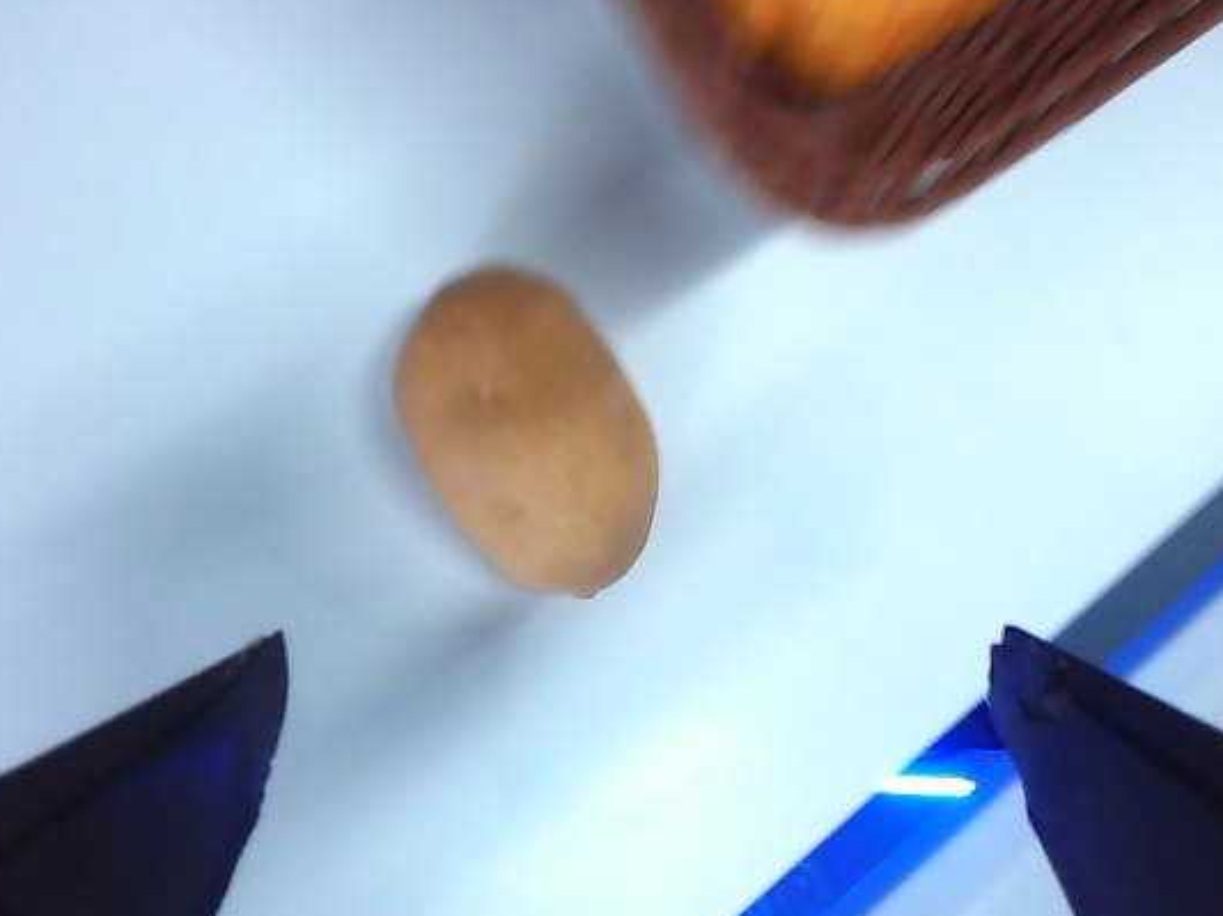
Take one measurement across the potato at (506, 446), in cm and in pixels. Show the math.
Physical size: about 5.5 cm
Endpoints: (434, 488), (625, 379)
Size in pixels = sqrt((625 - 434)^2 + (488 - 379)^2) = 220 px
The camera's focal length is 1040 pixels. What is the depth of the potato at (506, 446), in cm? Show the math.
Depth = focal length * physical size / size in pixels = 1040 * 5.5 / 220 = 26.0 cm
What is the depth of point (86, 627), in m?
0.29
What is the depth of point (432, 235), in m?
0.32
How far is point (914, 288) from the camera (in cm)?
33.5
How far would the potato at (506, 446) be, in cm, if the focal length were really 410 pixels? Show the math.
Depth = focal length * physical size / size in pixels = 410 * 5.5 / 220 = 10.2 cm
